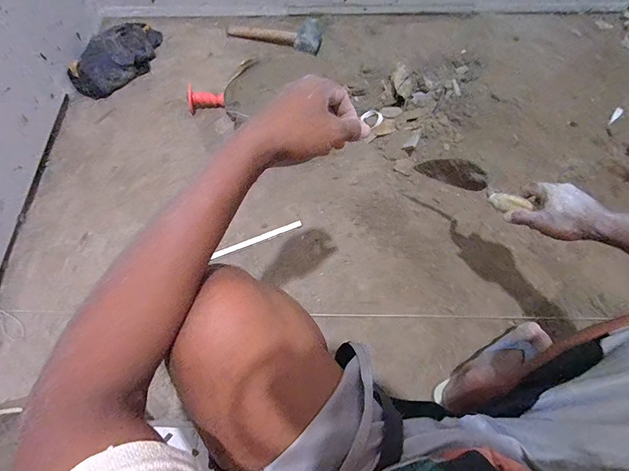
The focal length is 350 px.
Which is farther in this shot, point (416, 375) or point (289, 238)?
point (289, 238)

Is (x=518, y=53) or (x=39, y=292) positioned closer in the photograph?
(x=39, y=292)

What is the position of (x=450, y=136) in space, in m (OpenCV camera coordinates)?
(0.362, -0.264, 0.921)

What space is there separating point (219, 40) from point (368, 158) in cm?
62.8

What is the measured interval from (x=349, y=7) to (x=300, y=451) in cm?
122.2

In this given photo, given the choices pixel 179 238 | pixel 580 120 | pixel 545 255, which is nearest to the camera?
pixel 179 238

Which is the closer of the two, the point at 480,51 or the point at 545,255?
the point at 545,255

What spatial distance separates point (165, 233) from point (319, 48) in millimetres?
973

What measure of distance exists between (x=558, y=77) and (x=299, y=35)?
754mm

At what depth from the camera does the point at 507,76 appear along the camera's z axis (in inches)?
40.16

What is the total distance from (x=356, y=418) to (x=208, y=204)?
26.3 cm

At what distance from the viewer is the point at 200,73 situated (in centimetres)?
103.6

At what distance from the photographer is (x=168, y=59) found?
1.05m

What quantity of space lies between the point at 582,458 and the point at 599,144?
872mm

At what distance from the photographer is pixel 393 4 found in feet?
3.60

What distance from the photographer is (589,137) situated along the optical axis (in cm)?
91.2

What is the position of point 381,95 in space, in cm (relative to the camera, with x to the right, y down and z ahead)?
(18.9, -39.4, 97.2)

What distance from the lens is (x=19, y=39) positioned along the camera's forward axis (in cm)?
78.4

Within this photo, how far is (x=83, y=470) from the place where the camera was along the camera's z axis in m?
0.17

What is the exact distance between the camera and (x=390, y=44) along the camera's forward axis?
3.589 ft

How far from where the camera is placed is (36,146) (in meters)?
0.84

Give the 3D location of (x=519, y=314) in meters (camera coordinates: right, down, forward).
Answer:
(0.437, 0.169, 0.736)

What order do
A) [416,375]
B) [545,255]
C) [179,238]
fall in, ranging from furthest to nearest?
[545,255], [416,375], [179,238]
